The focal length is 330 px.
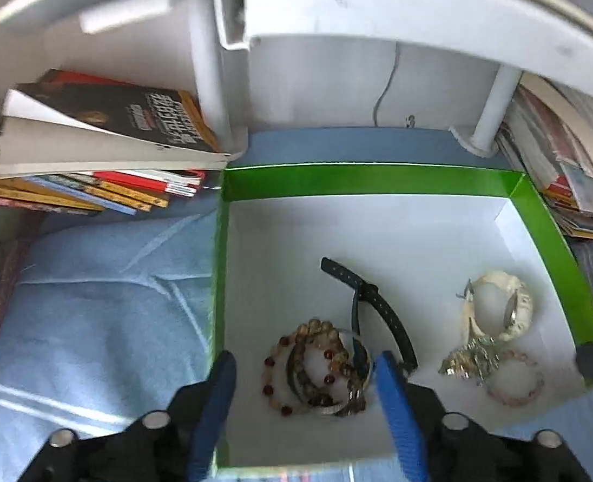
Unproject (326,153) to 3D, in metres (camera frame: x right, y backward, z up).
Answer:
(0.036, -0.393, 0.106)

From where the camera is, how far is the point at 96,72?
31.6 cm

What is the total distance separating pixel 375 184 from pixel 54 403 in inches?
12.99

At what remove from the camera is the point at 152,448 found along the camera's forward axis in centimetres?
5.9

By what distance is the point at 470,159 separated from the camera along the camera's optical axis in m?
0.39

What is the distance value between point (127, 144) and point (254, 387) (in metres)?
0.22

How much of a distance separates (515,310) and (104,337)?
0.34 m

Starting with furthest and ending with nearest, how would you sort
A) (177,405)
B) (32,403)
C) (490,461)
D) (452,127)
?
(452,127) > (32,403) > (177,405) > (490,461)

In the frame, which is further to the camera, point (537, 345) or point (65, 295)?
point (65, 295)

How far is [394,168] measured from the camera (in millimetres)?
256

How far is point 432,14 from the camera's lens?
8.0cm

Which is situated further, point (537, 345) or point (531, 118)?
point (531, 118)

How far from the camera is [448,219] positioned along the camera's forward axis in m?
0.30

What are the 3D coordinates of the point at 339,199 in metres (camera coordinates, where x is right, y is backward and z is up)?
(0.036, -0.281, 0.035)

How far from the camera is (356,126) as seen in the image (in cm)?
45.2

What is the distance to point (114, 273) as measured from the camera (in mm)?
272

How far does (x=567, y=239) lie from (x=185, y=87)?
19.21 inches

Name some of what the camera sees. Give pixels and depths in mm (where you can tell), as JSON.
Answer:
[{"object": "beaded bracelets", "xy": [318, 376]}, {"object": "green box", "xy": [358, 175], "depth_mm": 261}]
